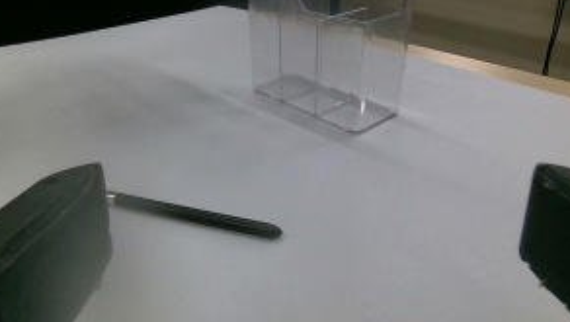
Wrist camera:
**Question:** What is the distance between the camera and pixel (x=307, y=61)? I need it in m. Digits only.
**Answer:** 0.333

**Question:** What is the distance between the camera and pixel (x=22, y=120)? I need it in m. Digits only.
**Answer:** 0.356

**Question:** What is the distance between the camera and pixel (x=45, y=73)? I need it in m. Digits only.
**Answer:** 0.452

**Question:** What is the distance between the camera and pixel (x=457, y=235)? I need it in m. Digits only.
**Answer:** 0.230

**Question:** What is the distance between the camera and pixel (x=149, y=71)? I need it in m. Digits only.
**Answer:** 0.454

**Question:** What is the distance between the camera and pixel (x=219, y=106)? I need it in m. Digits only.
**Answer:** 0.376

